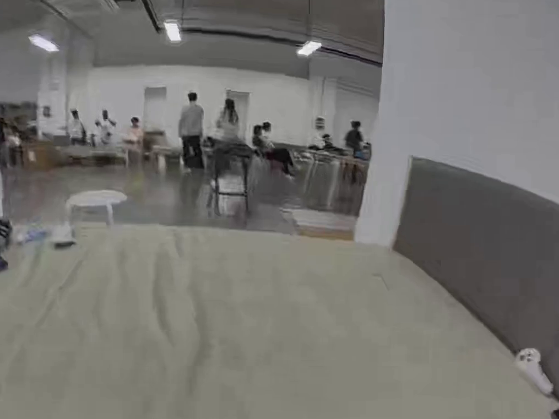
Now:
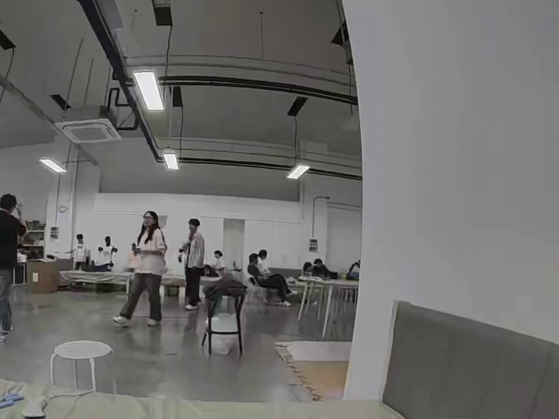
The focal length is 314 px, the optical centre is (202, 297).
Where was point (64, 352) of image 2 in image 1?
[79, 202]
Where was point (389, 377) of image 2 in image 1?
[401, 225]
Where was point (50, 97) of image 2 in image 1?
out of view
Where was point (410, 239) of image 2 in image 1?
[426, 103]
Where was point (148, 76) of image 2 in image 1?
out of view
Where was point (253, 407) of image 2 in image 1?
[275, 235]
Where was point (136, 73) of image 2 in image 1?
out of view
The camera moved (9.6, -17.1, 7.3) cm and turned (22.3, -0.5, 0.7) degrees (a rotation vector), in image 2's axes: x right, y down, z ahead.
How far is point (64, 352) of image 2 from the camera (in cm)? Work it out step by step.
Match in image 1: (79, 202)
Lens distortion: too large to triangulate
Estimated depth ≈ 154.9 cm
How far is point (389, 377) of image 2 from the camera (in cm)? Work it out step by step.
Match in image 1: (401, 225)
Lens distortion: too large to triangulate
Estimated depth ≈ 101.2 cm
